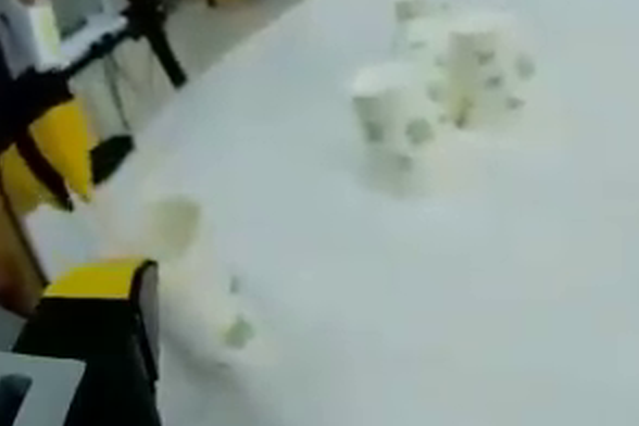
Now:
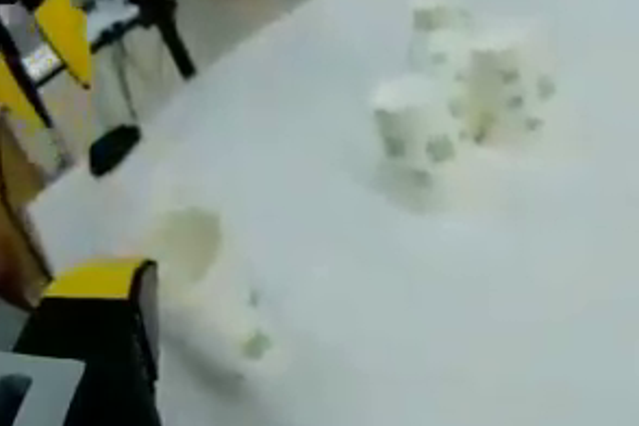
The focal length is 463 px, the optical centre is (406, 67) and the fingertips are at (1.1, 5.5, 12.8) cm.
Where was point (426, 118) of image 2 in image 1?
[404, 102]
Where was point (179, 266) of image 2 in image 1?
[167, 254]
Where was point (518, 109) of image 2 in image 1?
[497, 89]
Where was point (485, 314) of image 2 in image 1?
[468, 294]
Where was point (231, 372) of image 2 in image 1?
[213, 361]
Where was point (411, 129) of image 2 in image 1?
[390, 113]
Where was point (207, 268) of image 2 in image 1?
[185, 250]
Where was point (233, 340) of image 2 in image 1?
[215, 328]
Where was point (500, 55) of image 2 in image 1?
[479, 37]
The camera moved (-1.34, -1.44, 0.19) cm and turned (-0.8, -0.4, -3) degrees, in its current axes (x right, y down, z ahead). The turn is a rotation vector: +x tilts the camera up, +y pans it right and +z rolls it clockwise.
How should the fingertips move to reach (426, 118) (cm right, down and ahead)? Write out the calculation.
Same point in image 1: (404, 102)
Lens distortion: small
Corrected for the turn = (404, 102) rotated by (0.8, 0.4, 3) degrees = (406, 95)
Shift in y = 95 - 118 = -23 px
Pixels from centre = 95 - 67 = 28 px
Depth = (focal length · move down - pixels from centre · move ahead) / shift = (463 · (-1.44) - 28 · 0.19) / (-23) = (-666.72 - 5.32) / (-23) = -672.04 / (-23) = 29.2 cm
Right of the camera = (x - centre x) · depth / focal length = (426 - 406) · 29.2 / 463 = 1.3 cm
Down from the camera = (y - centre y) · depth / focal length = (118 - 67) · 29.2 / 463 = 3.2 cm
Offset = (right, down, depth) - fingertips = (1.3, 3.2, 29.2) - (1.1, 5.5, 12.8) = (0.2, -2.3, 16.4) cm
Is that point where the fingertips would close? no
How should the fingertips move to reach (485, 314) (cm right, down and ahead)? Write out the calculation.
Same point in image 1: (468, 294)
Lens distortion: too large to triangulate
Depth by eye ≈ 22.2 cm
Right of the camera ≈ 4.3 cm
Down from the camera ≈ 13.4 cm
Offset = (right, down, depth) - fingertips = (4.3, 13.4, 22.2) - (1.1, 5.5, 12.8) = (3.2, 7.9, 9.4) cm
Is that point where the fingertips would close? no
